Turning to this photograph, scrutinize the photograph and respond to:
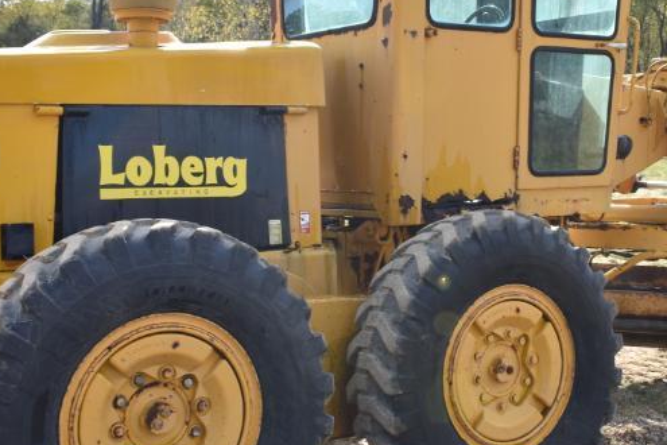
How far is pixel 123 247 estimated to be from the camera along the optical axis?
3.28 meters

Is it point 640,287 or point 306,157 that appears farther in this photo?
point 640,287

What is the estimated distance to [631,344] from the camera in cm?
577

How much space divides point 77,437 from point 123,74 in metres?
1.28

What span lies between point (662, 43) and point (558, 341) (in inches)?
1419

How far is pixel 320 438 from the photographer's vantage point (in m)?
3.56

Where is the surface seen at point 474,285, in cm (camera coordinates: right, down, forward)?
(52, 23, 390)

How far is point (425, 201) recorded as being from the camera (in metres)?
4.44

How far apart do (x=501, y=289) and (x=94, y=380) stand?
1.54 metres

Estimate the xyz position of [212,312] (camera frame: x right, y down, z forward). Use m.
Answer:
(-0.38, 0.28, 3.40)

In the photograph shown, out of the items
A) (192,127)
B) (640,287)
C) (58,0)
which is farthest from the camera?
(58,0)

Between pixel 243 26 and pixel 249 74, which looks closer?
pixel 249 74

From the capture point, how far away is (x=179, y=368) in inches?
135

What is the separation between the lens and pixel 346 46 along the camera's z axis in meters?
4.57

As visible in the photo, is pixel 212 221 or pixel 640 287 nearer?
pixel 212 221

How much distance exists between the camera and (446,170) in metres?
4.47

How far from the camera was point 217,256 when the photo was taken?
3402 millimetres

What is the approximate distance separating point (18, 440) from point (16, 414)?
7cm

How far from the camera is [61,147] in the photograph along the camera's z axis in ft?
12.3

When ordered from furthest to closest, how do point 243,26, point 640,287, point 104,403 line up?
point 243,26 > point 640,287 > point 104,403

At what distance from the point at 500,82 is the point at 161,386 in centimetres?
204

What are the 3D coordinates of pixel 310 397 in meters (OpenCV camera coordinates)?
(-0.07, 0.57, 3.54)

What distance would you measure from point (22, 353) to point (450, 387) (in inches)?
60.6
